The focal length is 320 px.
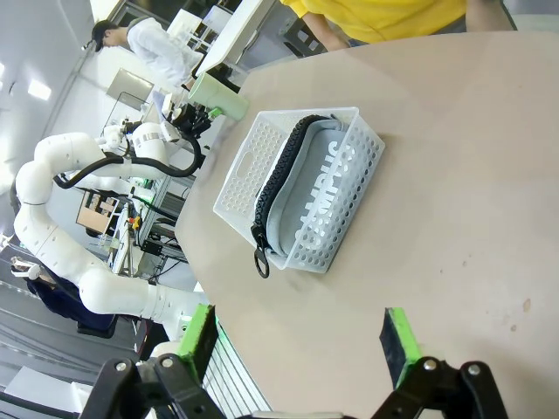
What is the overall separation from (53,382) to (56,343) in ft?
7.300

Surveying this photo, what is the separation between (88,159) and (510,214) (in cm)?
93.1

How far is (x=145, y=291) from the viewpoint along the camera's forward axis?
80.7 cm

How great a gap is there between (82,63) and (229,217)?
14.207 ft

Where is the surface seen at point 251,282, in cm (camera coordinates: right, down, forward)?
(-5.1, 11.6, 54.1)

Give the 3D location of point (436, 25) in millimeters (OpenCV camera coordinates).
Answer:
(289, -353, 462)

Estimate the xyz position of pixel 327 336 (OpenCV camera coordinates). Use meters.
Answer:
(0.059, 0.148, 0.367)

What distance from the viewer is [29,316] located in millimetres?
2498

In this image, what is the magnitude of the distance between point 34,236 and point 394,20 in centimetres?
94.2

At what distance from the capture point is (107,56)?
3466 mm

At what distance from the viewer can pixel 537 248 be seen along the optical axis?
0.208m

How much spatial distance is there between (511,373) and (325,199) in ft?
0.900

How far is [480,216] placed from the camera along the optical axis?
10.42 inches

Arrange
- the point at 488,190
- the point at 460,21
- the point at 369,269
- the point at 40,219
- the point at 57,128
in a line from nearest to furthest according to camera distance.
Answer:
the point at 488,190
the point at 369,269
the point at 460,21
the point at 40,219
the point at 57,128

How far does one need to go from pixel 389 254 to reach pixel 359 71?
34.3 cm

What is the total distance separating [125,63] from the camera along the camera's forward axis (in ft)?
11.880

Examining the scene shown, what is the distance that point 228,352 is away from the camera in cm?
53.8

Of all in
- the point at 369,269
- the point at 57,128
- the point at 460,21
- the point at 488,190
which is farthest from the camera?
the point at 57,128

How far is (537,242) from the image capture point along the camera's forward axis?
0.210 meters

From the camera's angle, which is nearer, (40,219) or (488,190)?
(488,190)

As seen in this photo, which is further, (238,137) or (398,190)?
(238,137)

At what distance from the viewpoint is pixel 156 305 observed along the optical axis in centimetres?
81.8

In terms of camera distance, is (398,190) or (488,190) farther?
(398,190)
